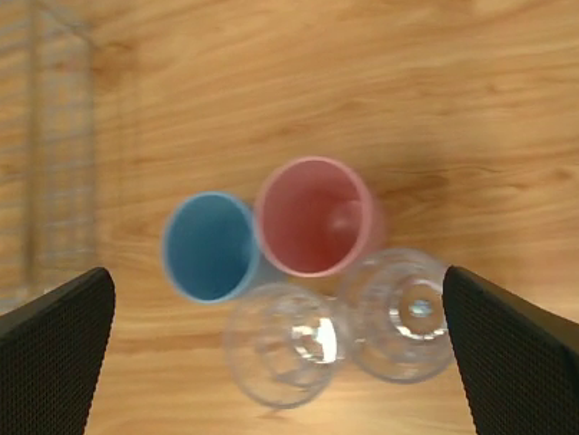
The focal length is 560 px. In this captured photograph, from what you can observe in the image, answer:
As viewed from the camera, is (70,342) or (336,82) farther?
(336,82)

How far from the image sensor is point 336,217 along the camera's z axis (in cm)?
45.7

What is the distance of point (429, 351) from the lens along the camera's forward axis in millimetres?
418

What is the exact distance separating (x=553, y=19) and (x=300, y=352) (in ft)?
1.06

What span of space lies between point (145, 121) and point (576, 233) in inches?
15.52

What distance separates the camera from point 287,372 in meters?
0.46

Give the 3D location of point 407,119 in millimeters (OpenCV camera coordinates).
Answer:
(95, -78, 447)

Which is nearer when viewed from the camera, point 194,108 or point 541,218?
point 541,218

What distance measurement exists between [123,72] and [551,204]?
1.375ft

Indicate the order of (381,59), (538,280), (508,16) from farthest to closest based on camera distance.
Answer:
(381,59) > (508,16) > (538,280)

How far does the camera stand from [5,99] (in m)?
0.63

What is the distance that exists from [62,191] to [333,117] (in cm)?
30.2

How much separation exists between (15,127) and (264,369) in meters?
0.40

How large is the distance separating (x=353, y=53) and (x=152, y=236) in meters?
0.25

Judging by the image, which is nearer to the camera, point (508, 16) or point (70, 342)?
point (70, 342)

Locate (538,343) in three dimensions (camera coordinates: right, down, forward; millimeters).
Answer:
(43, 22, 97)

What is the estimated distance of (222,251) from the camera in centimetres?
44.3

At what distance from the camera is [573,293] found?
0.39 meters

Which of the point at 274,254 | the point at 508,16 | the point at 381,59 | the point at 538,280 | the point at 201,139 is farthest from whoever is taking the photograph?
the point at 201,139

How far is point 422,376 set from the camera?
1.350ft

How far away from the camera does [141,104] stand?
55.2 centimetres

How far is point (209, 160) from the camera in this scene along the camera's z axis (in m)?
0.51

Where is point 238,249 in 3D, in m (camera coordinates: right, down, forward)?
(-0.042, 0.026, 0.455)
